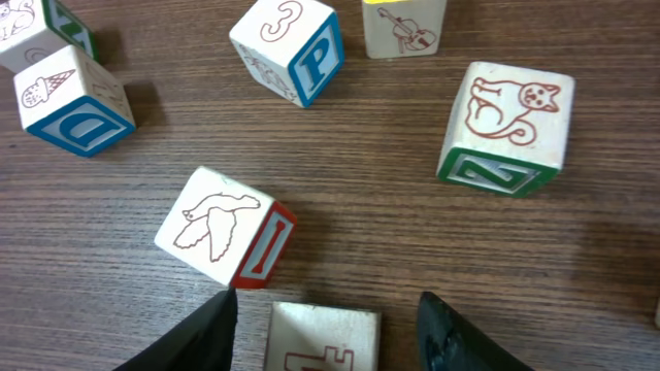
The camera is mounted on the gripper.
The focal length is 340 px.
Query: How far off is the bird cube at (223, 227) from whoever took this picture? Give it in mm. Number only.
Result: 102
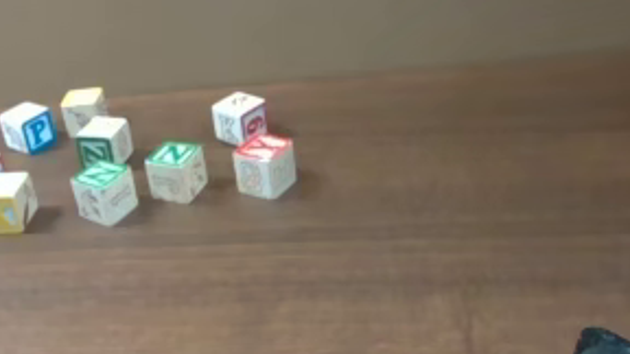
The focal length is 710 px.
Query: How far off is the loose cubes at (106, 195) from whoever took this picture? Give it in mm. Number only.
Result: 459
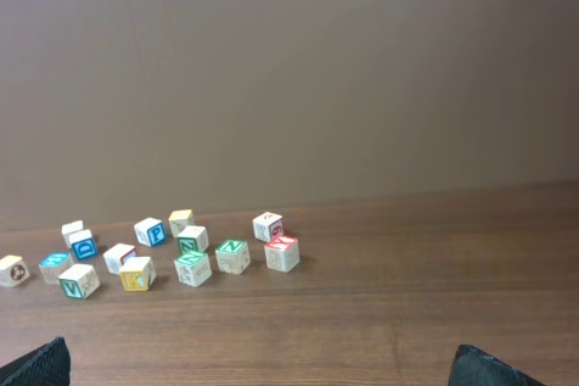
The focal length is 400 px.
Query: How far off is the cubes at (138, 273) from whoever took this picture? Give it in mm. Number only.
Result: 463
